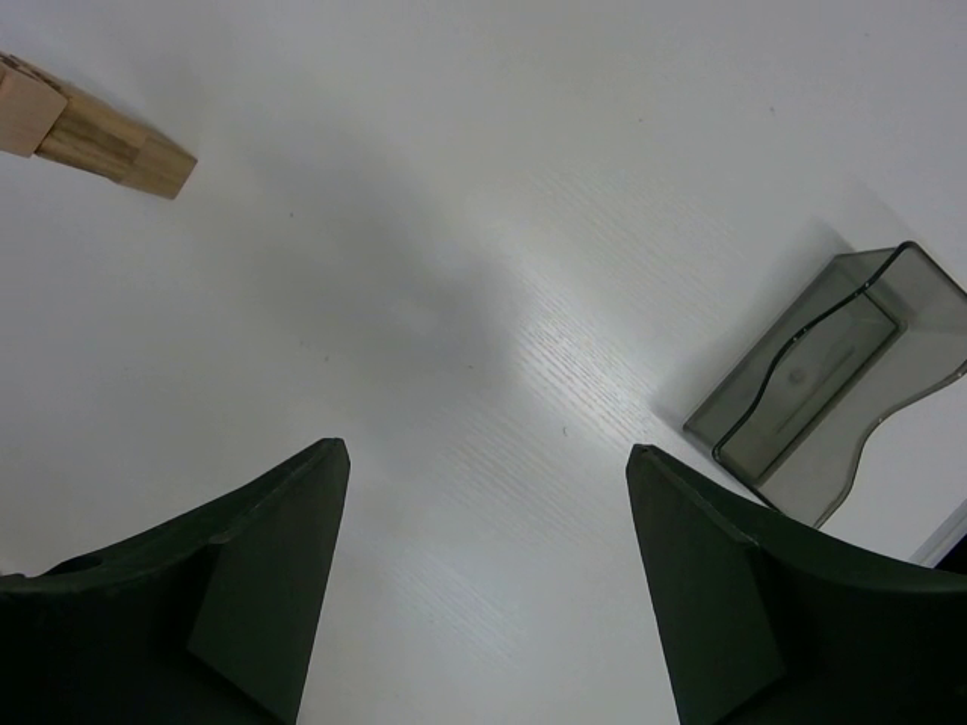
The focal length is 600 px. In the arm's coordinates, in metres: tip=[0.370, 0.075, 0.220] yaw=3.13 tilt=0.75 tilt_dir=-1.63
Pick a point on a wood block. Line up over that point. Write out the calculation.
Wood block: at (32, 106)
Where the gripper would land: (472, 363)
Gap right in the image ≈ -0.173 m
Gap up in the image ≈ 0.117 m
Image right, in the arm's axes = (cos(yaw), sin(yaw)) = (cos(3.13), sin(3.13)) = (-1.000, 0.012)
Image up, in the arm's axes = (-sin(yaw), cos(yaw)) = (-0.012, -1.000)
Move = gap right × image right + gap up × image up = -0.173 × (-1.000, 0.012) + 0.117 × (-0.012, -1.000) = (0.172, -0.119) m
Goal = tip + move = (0.370, 0.075) + (0.172, -0.119) = (0.542, -0.044) m
Length of the move = √(0.172² + (-0.119)²) = 0.209 m
Lined up already (within 0.02 m)? 0.209 ≥ 0.02, so no
